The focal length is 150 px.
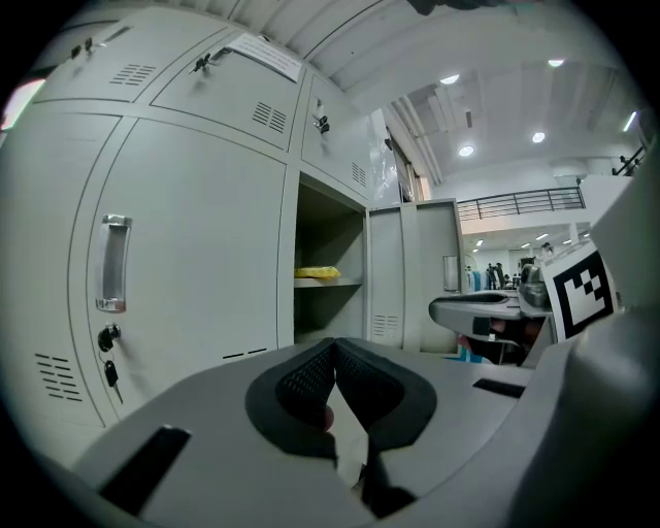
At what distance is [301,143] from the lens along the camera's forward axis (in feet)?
0.91

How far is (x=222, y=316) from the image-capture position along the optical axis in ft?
0.57

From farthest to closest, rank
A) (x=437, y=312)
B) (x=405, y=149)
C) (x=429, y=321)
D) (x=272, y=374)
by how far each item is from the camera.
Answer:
(x=405, y=149) → (x=429, y=321) → (x=437, y=312) → (x=272, y=374)

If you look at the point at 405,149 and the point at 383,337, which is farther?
the point at 405,149

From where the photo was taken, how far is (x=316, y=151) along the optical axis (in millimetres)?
306

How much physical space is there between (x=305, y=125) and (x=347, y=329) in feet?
2.02

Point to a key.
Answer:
(108, 373)

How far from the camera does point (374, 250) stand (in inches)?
17.29

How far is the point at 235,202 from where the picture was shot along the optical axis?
7.51 inches

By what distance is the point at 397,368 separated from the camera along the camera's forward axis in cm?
6.5

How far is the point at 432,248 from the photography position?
0.37 meters

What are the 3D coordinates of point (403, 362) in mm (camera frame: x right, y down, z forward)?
(38, 53, 70)

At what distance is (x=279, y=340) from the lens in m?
0.23

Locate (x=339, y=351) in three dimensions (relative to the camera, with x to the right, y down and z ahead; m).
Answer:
(0.005, 0.058, 0.095)

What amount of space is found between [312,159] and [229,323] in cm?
34.2

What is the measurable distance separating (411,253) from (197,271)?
0.44 m

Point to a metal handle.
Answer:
(114, 263)

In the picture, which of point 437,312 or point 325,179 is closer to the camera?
point 437,312

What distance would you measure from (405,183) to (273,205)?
4.09 meters
